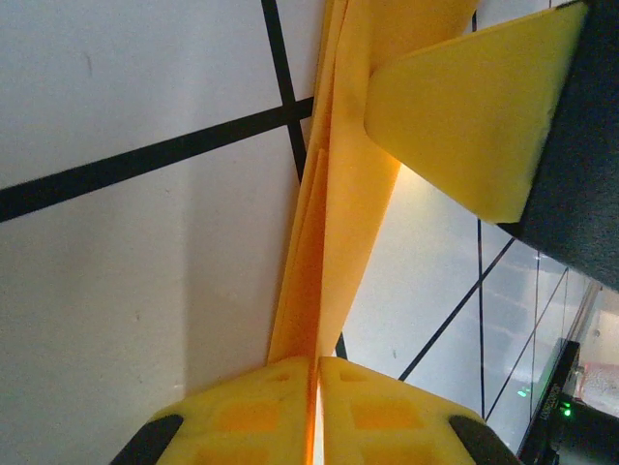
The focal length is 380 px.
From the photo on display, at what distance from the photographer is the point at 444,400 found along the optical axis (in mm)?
68

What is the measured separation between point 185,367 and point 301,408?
24mm

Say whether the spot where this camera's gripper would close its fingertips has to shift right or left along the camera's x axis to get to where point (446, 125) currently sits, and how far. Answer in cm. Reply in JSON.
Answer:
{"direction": "right", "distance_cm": 2.4}

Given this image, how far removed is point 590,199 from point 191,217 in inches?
2.65

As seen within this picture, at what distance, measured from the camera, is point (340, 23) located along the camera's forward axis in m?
0.09

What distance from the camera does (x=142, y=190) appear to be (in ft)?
0.21

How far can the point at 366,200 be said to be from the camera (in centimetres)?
10.2

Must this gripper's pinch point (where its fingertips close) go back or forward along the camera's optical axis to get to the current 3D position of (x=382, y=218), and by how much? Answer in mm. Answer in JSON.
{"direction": "forward", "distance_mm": 17}

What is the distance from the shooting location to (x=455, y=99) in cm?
6.8

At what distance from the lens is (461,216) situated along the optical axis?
6.21 inches

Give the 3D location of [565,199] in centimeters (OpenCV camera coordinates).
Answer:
(4.2, -0.6, 6.2)

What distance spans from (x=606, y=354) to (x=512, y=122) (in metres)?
0.74

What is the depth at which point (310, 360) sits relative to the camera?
86mm

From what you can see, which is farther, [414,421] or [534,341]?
[534,341]

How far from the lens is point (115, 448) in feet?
0.22

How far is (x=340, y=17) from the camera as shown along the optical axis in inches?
3.37

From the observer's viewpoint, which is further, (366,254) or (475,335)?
(475,335)

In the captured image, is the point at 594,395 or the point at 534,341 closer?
the point at 534,341

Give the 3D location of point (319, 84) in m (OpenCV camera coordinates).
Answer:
(0.003, -0.034, 0.086)

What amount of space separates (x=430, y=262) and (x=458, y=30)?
7.7cm

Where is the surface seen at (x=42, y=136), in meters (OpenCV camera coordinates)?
(-0.036, -0.014, 0.052)

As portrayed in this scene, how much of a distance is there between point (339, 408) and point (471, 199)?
44 millimetres

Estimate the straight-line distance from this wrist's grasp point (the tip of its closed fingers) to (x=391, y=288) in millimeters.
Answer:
44

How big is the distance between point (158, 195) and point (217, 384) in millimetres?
42

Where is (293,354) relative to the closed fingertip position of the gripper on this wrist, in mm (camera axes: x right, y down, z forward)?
(-5, -5, 0)

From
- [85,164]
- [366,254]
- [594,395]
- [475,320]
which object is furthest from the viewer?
[594,395]

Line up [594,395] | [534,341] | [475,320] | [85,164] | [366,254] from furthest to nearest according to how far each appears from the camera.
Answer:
[594,395] → [534,341] → [475,320] → [366,254] → [85,164]
